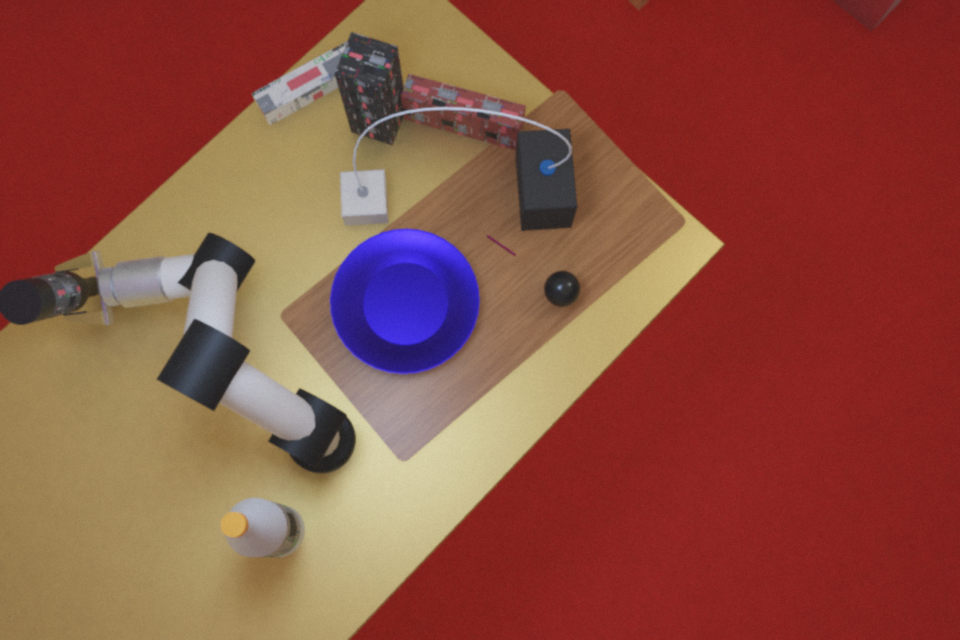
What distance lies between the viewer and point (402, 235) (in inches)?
62.99

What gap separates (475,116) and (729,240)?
39.76 inches

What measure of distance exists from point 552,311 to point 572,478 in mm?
761

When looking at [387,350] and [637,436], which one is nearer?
[387,350]

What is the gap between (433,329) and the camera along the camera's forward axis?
1584 mm

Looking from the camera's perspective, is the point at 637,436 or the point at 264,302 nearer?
the point at 264,302

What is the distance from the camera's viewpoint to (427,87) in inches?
62.43

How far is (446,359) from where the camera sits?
1.552 meters

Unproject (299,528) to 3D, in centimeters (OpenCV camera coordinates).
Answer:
(-26.0, 30.1, 147.1)

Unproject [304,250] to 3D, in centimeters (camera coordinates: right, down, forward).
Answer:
(-27.8, -11.0, 161.9)

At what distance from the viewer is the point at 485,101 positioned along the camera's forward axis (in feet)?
5.187

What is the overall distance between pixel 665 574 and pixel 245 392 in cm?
127.1

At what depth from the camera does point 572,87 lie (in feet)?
8.106

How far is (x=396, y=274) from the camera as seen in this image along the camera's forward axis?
1603 mm

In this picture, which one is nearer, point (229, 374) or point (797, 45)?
point (229, 374)

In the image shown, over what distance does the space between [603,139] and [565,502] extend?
90.8 cm

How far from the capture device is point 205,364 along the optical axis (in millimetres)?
1186
